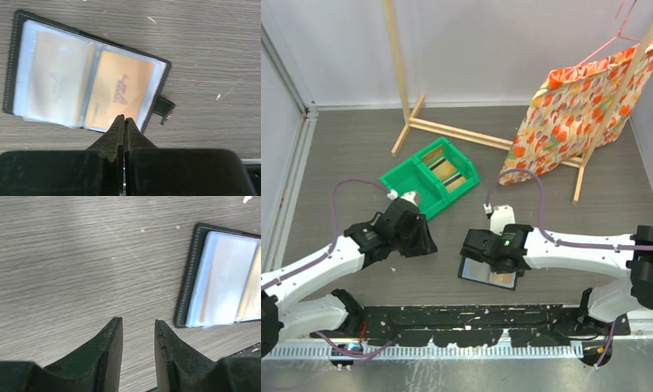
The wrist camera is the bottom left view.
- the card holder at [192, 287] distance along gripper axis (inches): 3.0
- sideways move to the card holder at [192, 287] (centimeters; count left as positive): -5.3
